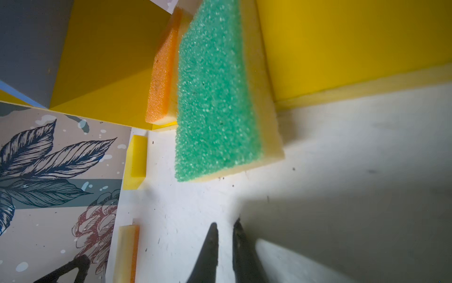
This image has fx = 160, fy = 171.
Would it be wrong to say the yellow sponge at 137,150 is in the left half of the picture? no
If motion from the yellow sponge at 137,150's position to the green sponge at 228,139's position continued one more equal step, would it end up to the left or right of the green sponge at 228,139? right
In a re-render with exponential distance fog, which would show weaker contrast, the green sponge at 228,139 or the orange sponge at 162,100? the orange sponge
